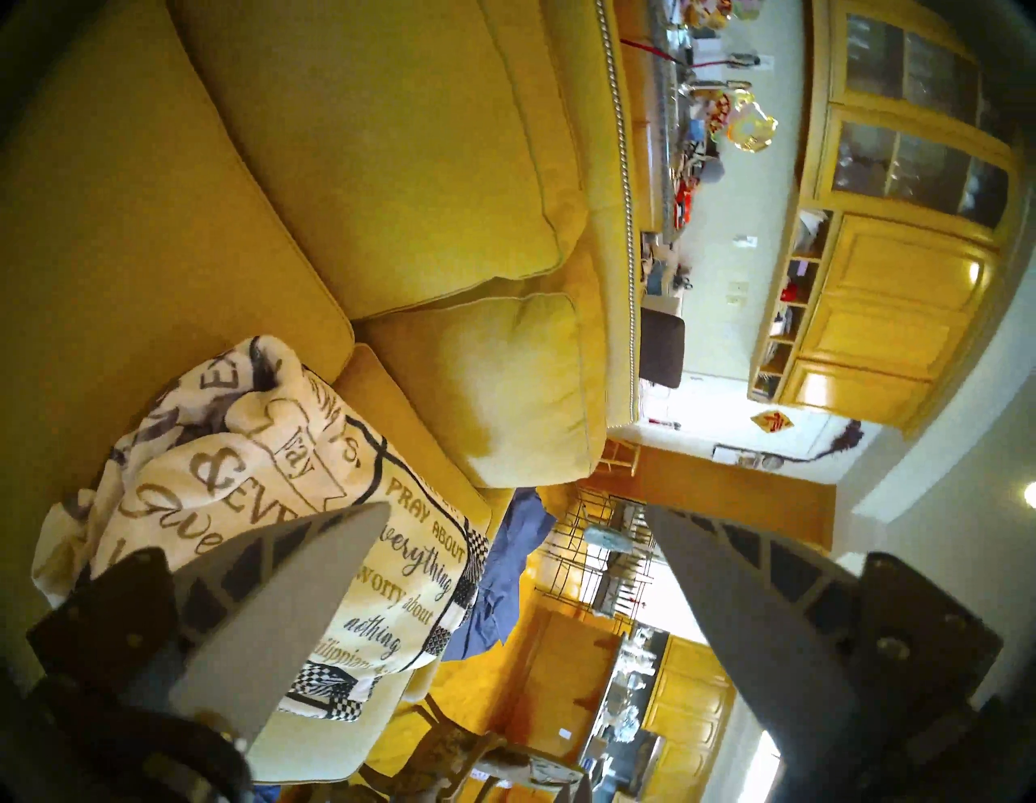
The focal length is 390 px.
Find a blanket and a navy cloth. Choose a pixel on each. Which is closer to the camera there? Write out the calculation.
Blanket: pixel (249, 441), depth ≈ 28.2 cm
Navy cloth: pixel (527, 522), depth ≈ 296.7 cm
Depths: 28.2 < 296.7
Answer: blanket
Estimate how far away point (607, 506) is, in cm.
384.5
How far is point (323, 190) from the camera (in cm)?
39.0
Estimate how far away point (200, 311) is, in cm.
32.8
